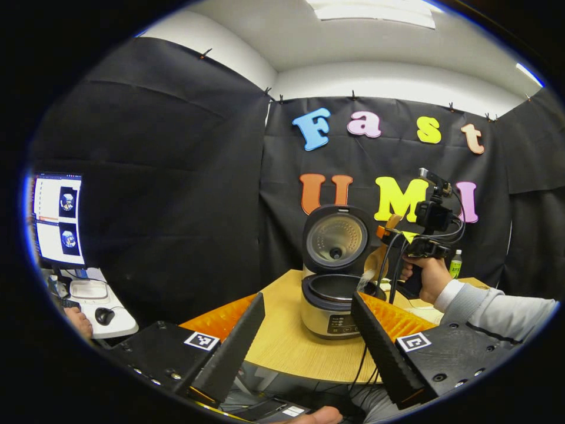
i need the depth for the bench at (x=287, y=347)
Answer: about 36.5 centimetres
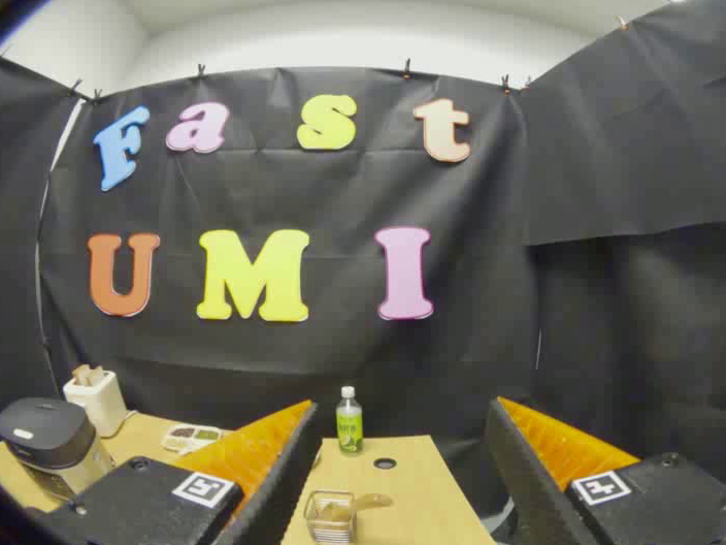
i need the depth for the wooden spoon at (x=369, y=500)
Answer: about 35.4 centimetres
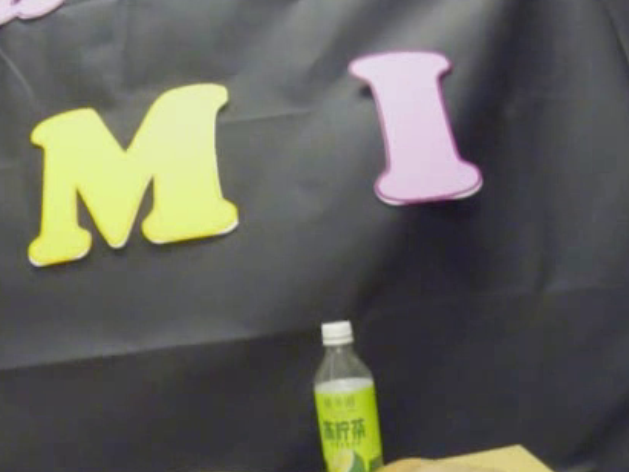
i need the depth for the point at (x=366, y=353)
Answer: about 72.5 centimetres
